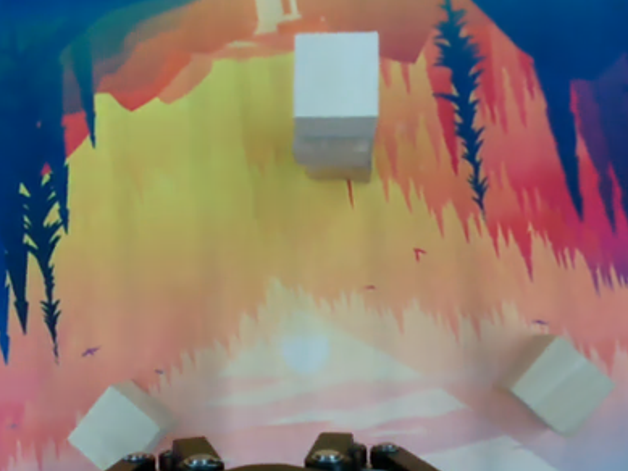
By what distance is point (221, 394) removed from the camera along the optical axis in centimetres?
33.6

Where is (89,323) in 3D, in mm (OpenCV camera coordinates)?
(-107, 42, 342)

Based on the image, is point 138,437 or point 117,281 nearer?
point 138,437

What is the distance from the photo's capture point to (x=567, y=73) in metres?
0.35

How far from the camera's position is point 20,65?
35.7 cm

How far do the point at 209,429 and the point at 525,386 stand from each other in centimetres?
14.2

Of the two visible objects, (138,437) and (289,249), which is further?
(289,249)

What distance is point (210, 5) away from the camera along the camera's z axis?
357 mm

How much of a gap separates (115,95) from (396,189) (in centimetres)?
14.3

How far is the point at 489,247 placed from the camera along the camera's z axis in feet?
1.11

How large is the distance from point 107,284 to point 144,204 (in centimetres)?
4.3

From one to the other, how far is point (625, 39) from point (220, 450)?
0.27 m

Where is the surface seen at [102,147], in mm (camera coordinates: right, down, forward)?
(-103, -43, 351)

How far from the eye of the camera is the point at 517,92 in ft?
1.14

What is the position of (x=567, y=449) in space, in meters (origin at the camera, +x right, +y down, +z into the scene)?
(0.112, 0.095, 0.329)

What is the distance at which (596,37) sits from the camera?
1.143ft

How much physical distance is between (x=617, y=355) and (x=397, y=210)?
0.381ft

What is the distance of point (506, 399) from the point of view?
332 millimetres

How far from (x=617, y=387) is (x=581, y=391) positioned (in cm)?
3.8

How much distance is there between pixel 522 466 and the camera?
0.33 metres
